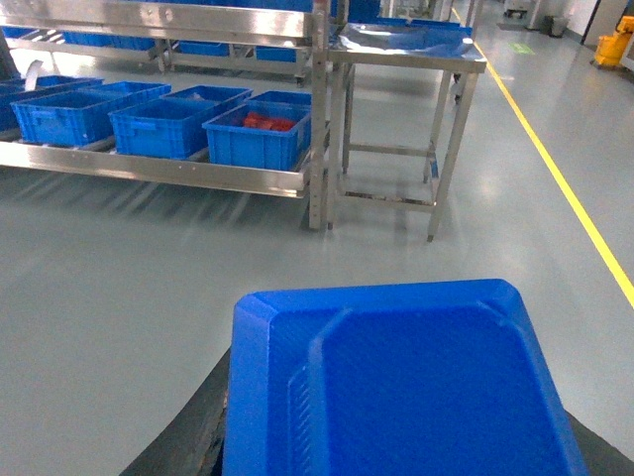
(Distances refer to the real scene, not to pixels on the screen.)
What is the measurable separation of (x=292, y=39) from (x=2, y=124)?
141.1 centimetres

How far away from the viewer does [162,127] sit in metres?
1.567

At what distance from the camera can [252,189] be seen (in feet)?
5.199

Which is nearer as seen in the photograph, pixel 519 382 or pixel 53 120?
pixel 519 382

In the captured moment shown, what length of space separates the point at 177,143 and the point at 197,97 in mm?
677

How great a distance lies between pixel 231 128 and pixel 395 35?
0.814 metres

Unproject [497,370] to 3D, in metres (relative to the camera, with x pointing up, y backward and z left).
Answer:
(-0.019, -0.062, -0.027)

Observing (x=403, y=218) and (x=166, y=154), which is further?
(x=403, y=218)

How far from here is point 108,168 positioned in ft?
5.343

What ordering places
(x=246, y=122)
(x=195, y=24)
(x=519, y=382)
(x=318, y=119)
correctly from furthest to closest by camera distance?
(x=246, y=122) > (x=318, y=119) > (x=195, y=24) > (x=519, y=382)

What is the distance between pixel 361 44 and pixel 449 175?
0.609 metres

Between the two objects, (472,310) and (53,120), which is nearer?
(472,310)

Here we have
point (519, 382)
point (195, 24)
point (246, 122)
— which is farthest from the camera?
point (246, 122)

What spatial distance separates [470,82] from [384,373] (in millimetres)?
1535

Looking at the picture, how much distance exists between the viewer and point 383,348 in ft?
0.205

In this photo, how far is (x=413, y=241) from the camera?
5.959ft

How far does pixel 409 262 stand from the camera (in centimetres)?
169.4

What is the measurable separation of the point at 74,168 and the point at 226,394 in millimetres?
1917

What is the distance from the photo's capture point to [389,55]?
1.372 meters

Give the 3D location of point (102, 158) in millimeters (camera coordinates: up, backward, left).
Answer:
(364, -1607, 901)

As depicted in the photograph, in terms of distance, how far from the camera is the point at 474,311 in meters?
0.065

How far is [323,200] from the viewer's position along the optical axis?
1.824 metres

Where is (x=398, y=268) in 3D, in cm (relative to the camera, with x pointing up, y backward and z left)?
(-8.4, -166.1, -30.1)
